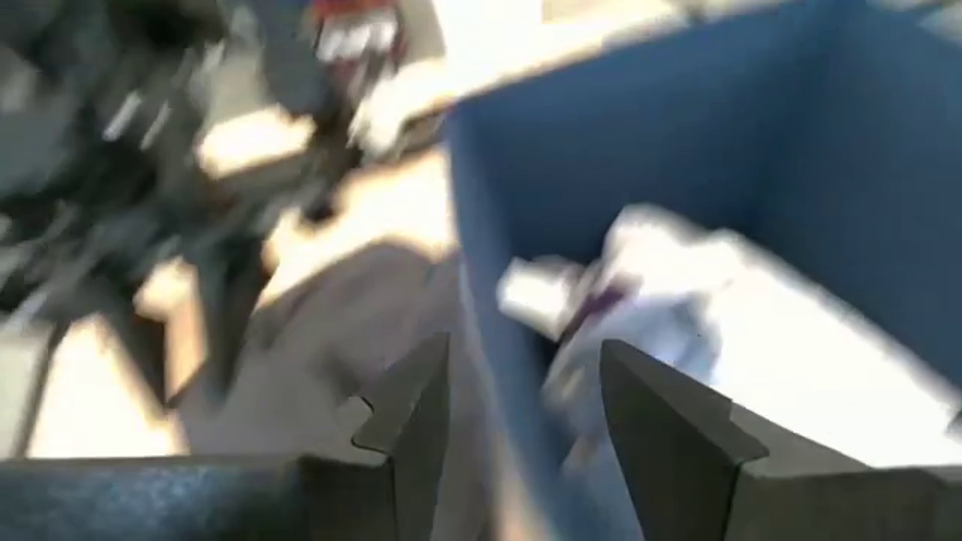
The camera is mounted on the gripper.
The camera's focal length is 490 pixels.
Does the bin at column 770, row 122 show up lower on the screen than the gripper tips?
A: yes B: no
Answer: B
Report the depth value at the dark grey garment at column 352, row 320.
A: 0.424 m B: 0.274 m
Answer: A
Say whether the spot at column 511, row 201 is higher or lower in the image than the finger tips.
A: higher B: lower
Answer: A
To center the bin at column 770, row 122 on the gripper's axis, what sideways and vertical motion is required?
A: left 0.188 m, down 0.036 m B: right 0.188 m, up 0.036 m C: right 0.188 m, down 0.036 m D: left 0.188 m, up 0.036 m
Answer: B
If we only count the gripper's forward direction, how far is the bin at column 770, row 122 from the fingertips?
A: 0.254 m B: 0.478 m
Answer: A
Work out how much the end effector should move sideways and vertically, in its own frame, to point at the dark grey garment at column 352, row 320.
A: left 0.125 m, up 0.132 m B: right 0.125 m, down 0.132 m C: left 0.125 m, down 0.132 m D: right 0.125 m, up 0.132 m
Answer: C
